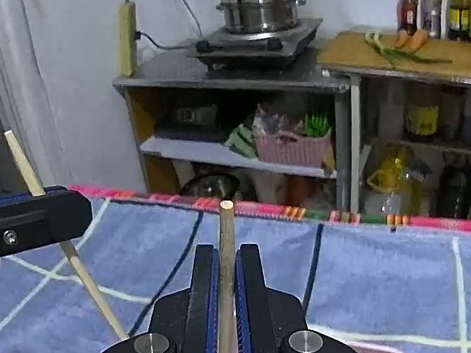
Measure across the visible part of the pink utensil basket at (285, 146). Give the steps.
Real span: about 21.6 cm
Edge pixels: (256, 149), (328, 150)
Apparent span = sqrt((328 - 256)^2 + (150 - 149)^2) = 72 px
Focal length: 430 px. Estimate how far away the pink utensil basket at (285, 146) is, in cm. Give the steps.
Depth = focal length * real span / apparent span = 430 * 21.6 / 72 = 129.0 cm
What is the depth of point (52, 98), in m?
1.162
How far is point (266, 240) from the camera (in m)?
0.517
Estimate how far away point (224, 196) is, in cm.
150.5
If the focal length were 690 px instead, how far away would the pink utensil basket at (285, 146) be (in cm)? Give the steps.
Depth = focal length * real span / apparent span = 690 * 21.6 / 72 = 207.0 cm
